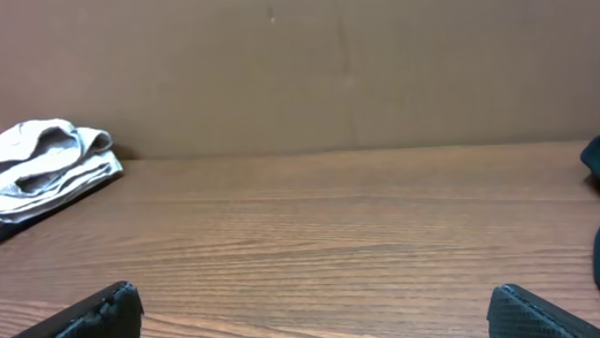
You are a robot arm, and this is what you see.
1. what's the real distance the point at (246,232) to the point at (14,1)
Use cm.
60.6cm
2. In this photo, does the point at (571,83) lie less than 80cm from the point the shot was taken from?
Yes
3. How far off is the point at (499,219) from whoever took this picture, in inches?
16.0in
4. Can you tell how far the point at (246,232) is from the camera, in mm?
472mm
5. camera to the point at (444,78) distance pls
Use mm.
544mm
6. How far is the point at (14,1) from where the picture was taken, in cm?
66.6cm
